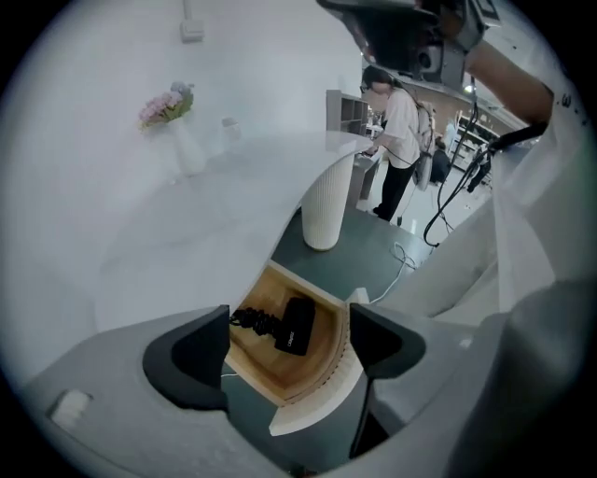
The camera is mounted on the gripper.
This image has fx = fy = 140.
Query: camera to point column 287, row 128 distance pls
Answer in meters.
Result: Approximately 0.747 m.
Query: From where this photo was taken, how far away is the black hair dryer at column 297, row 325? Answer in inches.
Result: The depth is 11.1 in.
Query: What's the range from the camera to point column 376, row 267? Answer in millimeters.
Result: 939 mm from the camera.
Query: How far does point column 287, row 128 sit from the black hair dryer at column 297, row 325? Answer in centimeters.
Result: Around 98.7 cm.
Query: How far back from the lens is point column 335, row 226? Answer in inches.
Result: Somewhere near 35.1 in.
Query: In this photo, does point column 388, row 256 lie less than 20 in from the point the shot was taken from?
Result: No
